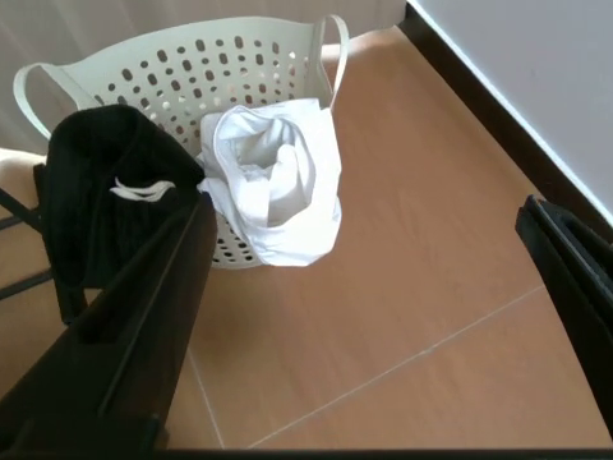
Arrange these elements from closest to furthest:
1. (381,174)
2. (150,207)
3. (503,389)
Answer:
1. (150,207)
2. (503,389)
3. (381,174)

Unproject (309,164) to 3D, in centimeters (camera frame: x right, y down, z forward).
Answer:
(0.6, -8.6, 54.3)

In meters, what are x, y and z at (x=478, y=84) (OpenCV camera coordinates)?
(0.428, -0.361, 0.999)

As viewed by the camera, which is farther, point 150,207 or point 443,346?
point 443,346

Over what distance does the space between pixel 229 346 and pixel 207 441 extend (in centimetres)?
16.1

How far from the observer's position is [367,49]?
117.3 centimetres

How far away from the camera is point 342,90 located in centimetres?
109.8

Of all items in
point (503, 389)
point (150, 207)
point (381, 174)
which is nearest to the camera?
point (150, 207)

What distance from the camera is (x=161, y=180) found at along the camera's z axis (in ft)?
1.773

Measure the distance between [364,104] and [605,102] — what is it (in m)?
0.545

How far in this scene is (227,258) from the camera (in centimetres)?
78.9

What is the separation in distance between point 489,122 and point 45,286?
106.2cm

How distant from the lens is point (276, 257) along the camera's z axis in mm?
520

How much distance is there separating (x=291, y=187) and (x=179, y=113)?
16.13 inches

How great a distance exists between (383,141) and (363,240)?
282 mm

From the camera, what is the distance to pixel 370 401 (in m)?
0.734

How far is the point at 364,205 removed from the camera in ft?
3.037

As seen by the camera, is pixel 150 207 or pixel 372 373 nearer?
pixel 150 207

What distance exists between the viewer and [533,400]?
0.716 metres

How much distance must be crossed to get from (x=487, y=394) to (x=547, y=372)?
12.8 centimetres

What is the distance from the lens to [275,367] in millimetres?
772

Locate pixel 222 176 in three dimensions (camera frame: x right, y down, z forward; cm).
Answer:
(-10.6, -6.9, 55.1)

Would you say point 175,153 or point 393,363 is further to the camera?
point 393,363
